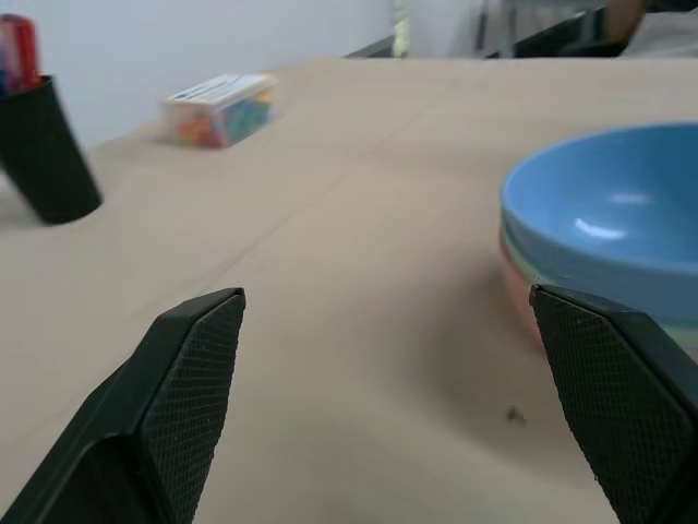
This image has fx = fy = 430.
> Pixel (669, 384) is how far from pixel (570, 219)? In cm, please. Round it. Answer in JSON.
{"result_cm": 21}
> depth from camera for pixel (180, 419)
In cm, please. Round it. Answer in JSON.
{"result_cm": 7}
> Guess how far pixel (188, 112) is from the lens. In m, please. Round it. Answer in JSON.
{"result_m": 0.56}
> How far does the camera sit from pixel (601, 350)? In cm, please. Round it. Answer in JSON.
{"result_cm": 7}
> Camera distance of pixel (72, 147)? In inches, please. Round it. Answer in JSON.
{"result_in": 17}
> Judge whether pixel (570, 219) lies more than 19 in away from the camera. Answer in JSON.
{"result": false}
